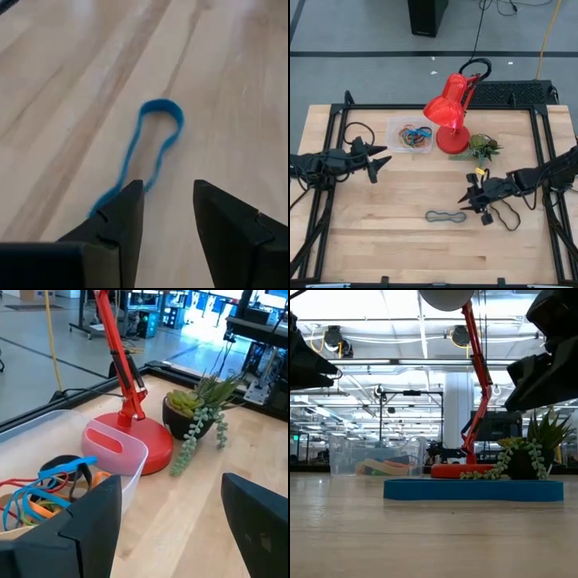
<question>Which sits closer to the camera, the spot at pixel x=37, y=234 or the spot at pixel x=274, y=111, in this frame? Answer in a sentence.</question>
<answer>It looks like the spot at pixel x=37, y=234 is nearer.</answer>
<question>how far away is the spot at pixel x=113, y=26 from the spot at pixel x=218, y=252
Answer in a sentence.</question>
<answer>They're about 30.8 cm apart.</answer>
<question>distance camera the spot at pixel x=113, y=26
Tell me briefly.</question>
<answer>32.1 cm or so.</answer>
<question>Quick one: depth of the spot at pixel x=85, y=213? Tell me briefly.</question>
<answer>Looks like 18.2 cm.</answer>
<question>How far is the spot at pixel x=23, y=83 from where the picture was taken? Tell me briefly.</question>
<answer>Somewhere near 25.0 cm.</answer>
<question>Depth-wise, which is further back, the spot at pixel x=223, y=174 or the spot at pixel x=218, y=252? Tell me briefly.</question>
<answer>The spot at pixel x=223, y=174, by depth.</answer>
<question>Let me check the distance from the spot at pixel x=37, y=234 to the spot at pixel x=274, y=111. Tell me briefly.</question>
<answer>24.0 cm or so.</answer>
